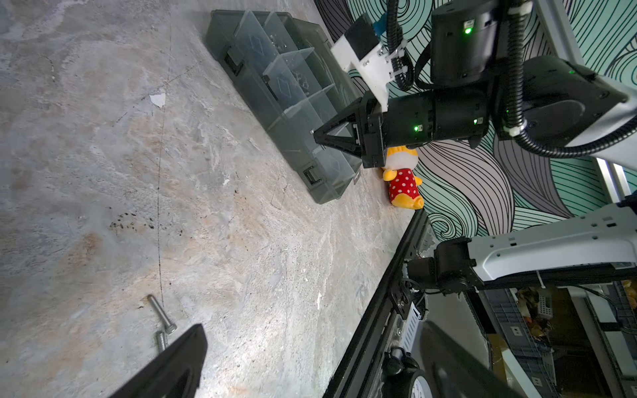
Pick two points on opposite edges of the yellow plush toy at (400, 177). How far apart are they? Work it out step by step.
Actual size ~ 8.3 cm
Edge pixels: (384, 180), (416, 176)
Apparent size = sqrt((416 - 384)**2 + (180 - 176)**2) = 32 px
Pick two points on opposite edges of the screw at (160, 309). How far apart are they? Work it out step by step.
Actual size ~ 3.5 cm
Edge pixels: (153, 295), (172, 331)
Apparent size = sqrt((172 - 153)**2 + (331 - 295)**2) = 41 px
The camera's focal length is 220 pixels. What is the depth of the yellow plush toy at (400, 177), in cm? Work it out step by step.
Depth = focal length * actual size / apparent size = 220 * 8.3 / 32 = 57.1 cm
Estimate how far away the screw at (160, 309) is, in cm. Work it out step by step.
Depth = focal length * actual size / apparent size = 220 * 3.5 / 41 = 18.8 cm
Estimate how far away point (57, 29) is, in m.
0.212
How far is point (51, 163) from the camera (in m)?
0.182
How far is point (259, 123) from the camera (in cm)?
35.5
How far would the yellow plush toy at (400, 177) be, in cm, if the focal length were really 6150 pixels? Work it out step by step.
Depth = focal length * actual size / apparent size = 6150 * 8.3 / 32 = 1595.2 cm
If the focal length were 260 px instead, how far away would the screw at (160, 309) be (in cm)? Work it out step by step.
Depth = focal length * actual size / apparent size = 260 * 3.5 / 41 = 22.2 cm
